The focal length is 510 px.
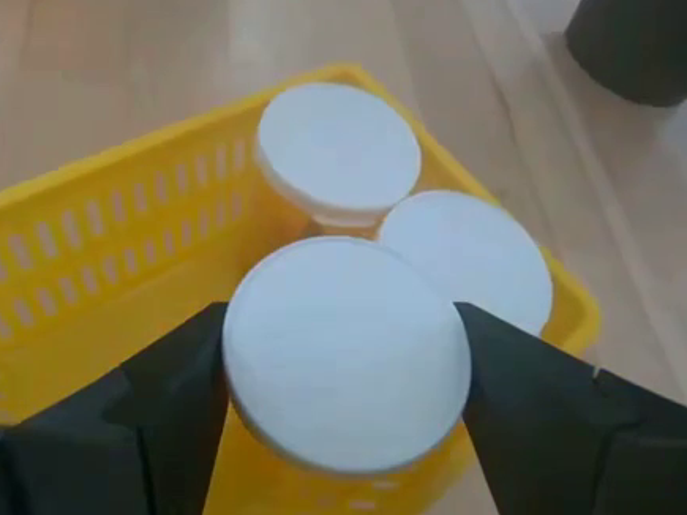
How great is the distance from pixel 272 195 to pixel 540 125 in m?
0.194

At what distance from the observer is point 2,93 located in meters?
0.195

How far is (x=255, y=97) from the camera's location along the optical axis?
153 mm

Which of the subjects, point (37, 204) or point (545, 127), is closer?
point (37, 204)

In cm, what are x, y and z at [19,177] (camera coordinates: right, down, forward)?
(-12.2, -3.0, 18.0)

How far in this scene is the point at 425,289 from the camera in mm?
107

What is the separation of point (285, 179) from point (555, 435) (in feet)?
0.275

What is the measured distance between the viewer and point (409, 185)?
0.455ft

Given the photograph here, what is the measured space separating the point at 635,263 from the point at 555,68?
13.0cm

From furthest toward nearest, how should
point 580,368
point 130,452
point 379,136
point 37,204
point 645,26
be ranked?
point 645,26
point 379,136
point 37,204
point 580,368
point 130,452

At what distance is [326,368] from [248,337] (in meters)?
0.015

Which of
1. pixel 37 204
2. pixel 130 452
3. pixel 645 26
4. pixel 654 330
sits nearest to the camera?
pixel 130 452

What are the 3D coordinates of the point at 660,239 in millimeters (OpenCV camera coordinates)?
(151, -9, 263)

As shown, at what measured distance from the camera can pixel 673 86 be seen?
1.000ft

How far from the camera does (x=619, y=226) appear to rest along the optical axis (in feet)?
0.851

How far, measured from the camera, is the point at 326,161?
0.442 ft

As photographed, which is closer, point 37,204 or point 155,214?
point 37,204

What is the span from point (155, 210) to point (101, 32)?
13.4cm

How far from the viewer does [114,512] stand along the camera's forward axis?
5.2cm

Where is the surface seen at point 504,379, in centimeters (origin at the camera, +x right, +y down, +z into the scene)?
(2.5, 1.9, 8.3)

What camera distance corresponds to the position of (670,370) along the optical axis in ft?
0.738

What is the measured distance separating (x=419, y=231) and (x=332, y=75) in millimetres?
68

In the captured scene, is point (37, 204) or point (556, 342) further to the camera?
point (556, 342)
